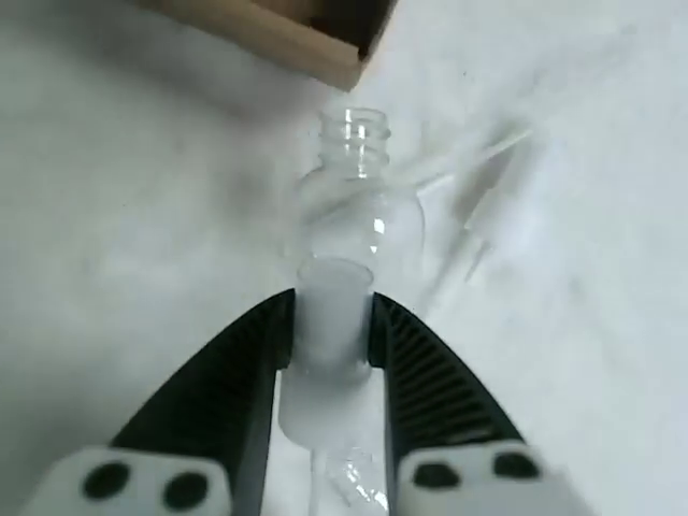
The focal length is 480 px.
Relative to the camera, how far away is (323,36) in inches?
5.17

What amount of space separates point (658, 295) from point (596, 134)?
7.0 cm

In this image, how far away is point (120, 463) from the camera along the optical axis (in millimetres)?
76

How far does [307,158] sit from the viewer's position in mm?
186

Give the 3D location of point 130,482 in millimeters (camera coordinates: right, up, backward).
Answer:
(-33, -33, -73)

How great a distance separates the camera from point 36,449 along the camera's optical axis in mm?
202

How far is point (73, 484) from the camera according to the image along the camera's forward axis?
0.072m

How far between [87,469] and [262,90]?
0.143m

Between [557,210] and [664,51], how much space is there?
7.1cm

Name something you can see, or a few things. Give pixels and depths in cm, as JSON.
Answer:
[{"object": "box", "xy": [324, 48], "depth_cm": 13.2}]

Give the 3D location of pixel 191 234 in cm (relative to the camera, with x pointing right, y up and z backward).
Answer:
(-6.3, 0.9, -18.9)

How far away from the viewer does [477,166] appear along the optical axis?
0.614 ft

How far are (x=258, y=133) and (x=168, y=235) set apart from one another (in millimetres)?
53

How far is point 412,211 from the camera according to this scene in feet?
0.612

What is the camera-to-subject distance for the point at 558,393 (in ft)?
0.665
